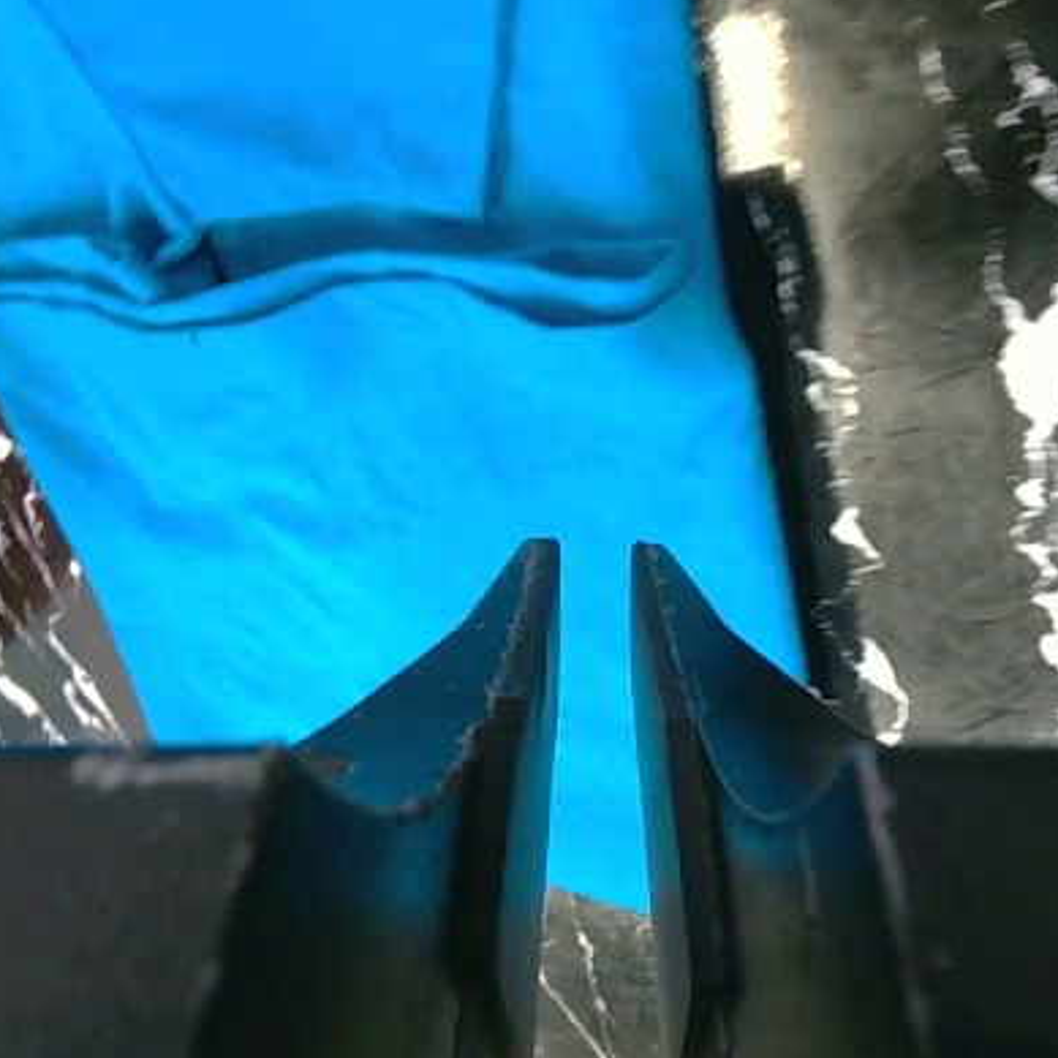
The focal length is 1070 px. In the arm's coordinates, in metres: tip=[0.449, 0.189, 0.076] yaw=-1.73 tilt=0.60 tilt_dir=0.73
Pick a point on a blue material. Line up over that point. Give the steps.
Blue material: at (295, 80)
Where the gripper would land: (737, 400)
Error right in the picture ≈ -0.091 m
Error up in the picture ≈ 0.049 m
Picture right, in the arm's axes = (cos(yaw), sin(yaw)) = (cos(-1.73), sin(-1.73)) = (-0.159, -0.987)
Picture up, in the arm's axes = (-sin(yaw), cos(yaw)) = (0.987, -0.159)
Move = error right × picture right + error up × picture up = -0.091 × (-0.159, -0.987) + 0.049 × (0.987, -0.159) = (0.063, 0.082) m
Target = tip + move = (0.449, 0.189) + (0.063, 0.082) = (0.512, 0.271) m
Length of the move = √(0.063² + 0.082²) = 0.103 m
Lined up before the move (within 0.02 m)? 0.103 ≥ 0.02, so no
